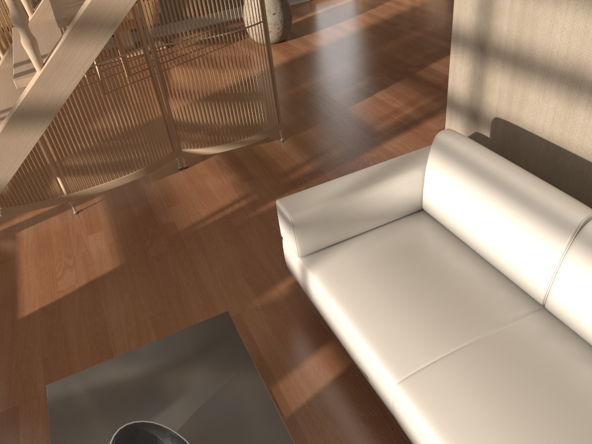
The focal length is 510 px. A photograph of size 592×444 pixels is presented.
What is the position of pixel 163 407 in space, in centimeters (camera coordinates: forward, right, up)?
(172, -44, -62)

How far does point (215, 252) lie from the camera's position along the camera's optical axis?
282 cm

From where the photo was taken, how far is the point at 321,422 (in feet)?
6.36

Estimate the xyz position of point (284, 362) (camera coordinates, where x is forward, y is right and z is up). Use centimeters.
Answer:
(218, -5, -60)

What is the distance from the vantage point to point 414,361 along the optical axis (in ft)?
5.40

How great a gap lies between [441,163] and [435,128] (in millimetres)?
1667

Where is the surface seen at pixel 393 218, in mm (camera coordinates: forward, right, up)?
(2233, 427, 16)

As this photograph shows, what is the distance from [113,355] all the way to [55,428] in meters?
0.62

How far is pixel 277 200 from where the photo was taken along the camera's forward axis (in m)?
2.14

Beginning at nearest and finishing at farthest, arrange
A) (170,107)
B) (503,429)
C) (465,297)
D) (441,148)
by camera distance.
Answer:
(503,429)
(465,297)
(441,148)
(170,107)

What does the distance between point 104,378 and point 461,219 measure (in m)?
1.47

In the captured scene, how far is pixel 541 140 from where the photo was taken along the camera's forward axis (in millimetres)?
2175

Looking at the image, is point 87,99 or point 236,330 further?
point 87,99

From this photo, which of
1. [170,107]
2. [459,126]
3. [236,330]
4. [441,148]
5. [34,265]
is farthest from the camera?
[170,107]

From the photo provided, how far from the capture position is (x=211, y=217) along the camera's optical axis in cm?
309

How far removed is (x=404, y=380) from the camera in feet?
5.27

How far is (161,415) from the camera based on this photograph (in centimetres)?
170

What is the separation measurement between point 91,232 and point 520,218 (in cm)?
242

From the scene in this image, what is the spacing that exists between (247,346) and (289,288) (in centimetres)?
38

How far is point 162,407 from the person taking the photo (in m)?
1.72

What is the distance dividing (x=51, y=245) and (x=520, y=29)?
271cm

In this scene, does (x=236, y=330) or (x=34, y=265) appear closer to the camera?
(x=236, y=330)

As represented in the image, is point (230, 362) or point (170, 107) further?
point (170, 107)
